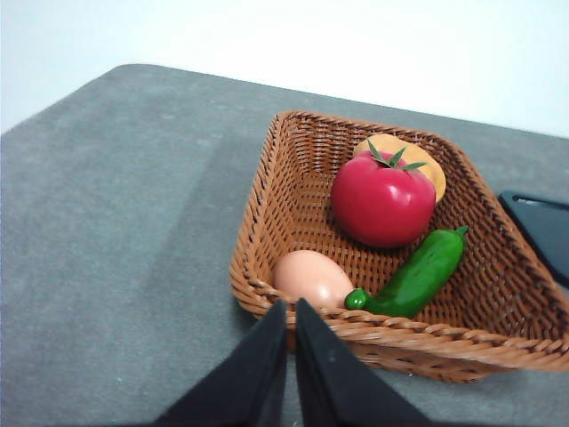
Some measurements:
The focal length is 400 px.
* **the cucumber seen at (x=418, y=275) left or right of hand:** Right
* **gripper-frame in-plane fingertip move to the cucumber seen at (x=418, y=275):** 8.5 centimeters to the right; 6.4 centimeters down
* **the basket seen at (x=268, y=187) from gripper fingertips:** 17.0 centimeters
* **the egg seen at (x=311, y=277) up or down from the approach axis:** Down
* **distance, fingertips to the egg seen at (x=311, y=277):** 12.0 centimeters
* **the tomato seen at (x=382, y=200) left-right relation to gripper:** Right
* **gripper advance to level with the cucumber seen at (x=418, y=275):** 13.8 centimeters
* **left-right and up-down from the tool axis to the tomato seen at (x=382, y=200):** 6.7 centimeters to the right; 2.5 centimeters down
